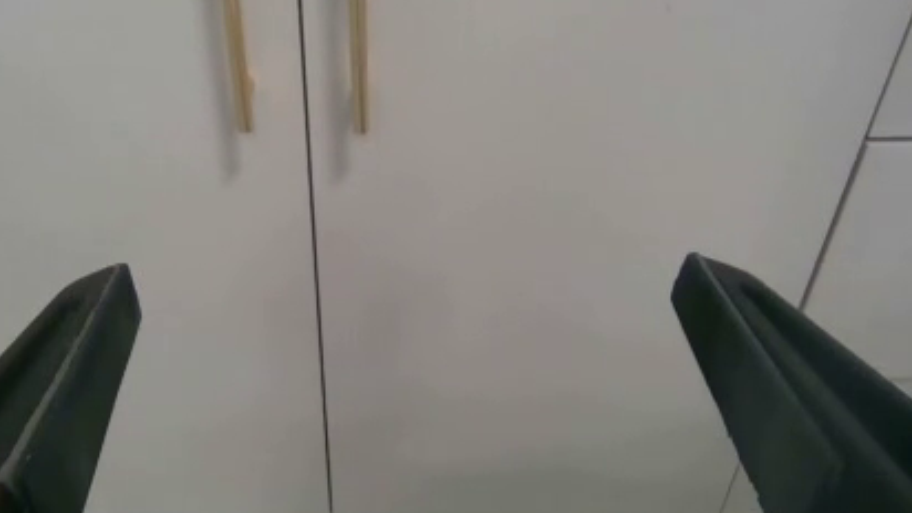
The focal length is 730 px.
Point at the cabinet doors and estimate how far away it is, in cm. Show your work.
Pixel: (539, 242)
Edges: (317, 221), (828, 221)
Apparent size = 828 − 317 = 511 px
Real size ≈ 37.3 cm
Depth = focal length × real size ÷ apparent size = 730 × 37.3 ÷ 511 = 53.3 cm
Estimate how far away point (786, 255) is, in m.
0.543
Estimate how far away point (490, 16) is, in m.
0.454
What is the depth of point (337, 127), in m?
0.497
